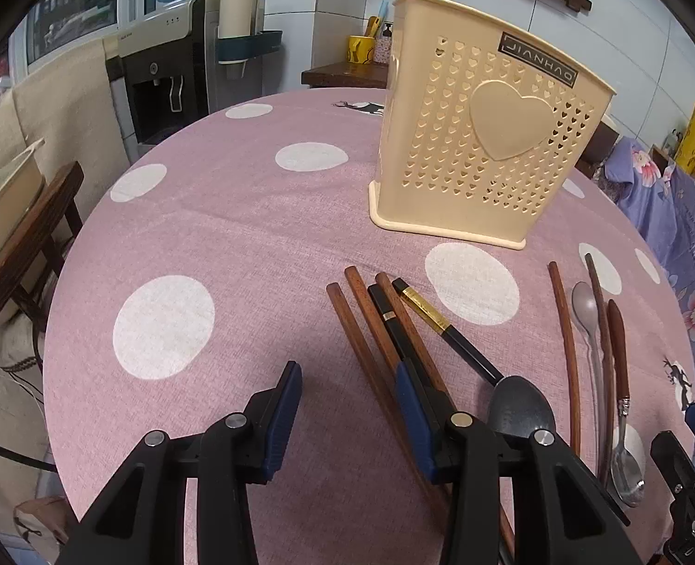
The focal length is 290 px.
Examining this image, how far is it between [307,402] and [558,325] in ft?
0.568

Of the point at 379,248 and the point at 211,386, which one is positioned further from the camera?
the point at 379,248

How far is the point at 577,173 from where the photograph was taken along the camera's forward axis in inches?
15.15

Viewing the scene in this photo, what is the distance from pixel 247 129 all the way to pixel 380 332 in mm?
299

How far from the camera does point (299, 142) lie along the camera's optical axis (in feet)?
0.906

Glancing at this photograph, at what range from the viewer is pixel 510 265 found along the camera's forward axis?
0.189 m

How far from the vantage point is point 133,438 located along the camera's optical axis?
0.094 m

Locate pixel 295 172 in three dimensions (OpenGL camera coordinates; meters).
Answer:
(-0.046, 0.097, -0.235)

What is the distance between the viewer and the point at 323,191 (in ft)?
0.718

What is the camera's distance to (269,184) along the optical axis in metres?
0.221

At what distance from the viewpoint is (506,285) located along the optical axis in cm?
17.5

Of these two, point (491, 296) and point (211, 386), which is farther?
point (491, 296)

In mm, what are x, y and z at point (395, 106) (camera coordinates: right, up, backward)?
(26, 97, -133)

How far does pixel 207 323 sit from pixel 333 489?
0.104 m

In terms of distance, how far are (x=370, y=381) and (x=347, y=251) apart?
3.31 inches

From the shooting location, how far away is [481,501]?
0.043 meters

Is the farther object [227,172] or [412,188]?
[227,172]

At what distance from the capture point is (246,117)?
326 millimetres

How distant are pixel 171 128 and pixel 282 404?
956 mm

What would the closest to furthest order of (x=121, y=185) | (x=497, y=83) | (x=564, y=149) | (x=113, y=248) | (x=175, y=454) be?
1. (x=175, y=454)
2. (x=497, y=83)
3. (x=564, y=149)
4. (x=113, y=248)
5. (x=121, y=185)

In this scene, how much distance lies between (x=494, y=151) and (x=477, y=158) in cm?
1.2

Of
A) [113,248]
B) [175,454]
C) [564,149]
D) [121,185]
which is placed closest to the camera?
[175,454]

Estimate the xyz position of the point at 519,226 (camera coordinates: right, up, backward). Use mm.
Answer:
(133, 44, -188)
